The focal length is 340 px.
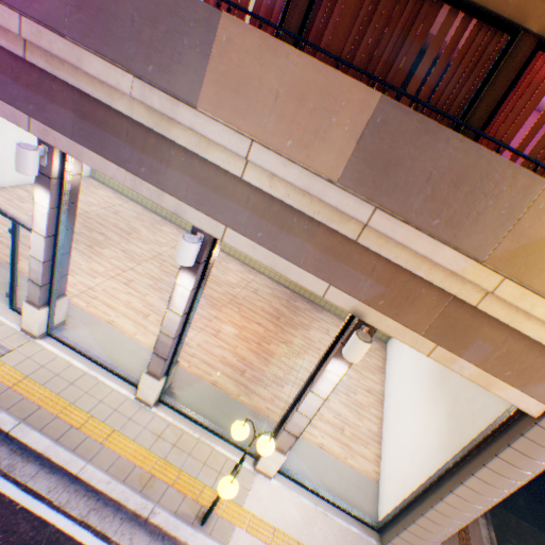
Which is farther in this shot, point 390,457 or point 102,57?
point 390,457

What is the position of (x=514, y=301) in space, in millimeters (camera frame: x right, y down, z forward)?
(2972, 355, 3955)

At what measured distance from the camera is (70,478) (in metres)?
5.85

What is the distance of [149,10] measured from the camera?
423 cm

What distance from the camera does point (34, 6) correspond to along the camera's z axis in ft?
15.4

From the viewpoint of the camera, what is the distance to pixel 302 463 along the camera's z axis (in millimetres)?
7408

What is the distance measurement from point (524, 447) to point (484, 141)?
4577 millimetres

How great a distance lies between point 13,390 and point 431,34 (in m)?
11.1

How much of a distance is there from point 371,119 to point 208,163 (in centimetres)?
227

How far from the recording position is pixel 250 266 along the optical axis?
13.9 meters

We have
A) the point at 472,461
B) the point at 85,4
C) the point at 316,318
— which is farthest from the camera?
the point at 316,318

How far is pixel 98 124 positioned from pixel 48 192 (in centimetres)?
169

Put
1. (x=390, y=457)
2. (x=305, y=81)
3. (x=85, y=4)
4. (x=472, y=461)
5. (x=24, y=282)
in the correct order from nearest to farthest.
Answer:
(x=305, y=81)
(x=85, y=4)
(x=472, y=461)
(x=390, y=457)
(x=24, y=282)

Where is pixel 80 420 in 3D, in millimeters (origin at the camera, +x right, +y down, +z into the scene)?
(-3563, 2771, 6509)

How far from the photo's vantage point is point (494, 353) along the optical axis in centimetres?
446

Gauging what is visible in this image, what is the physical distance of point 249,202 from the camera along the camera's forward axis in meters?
4.89

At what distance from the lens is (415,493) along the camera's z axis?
608 cm

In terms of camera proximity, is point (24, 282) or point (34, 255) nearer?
point (34, 255)

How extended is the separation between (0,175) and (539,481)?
64.8 feet

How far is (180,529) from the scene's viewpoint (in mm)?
5599

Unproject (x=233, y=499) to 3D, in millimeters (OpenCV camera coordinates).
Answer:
(-720, 4266, 6272)

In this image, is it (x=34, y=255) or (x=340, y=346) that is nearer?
(x=340, y=346)

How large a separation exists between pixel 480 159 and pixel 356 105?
148 cm
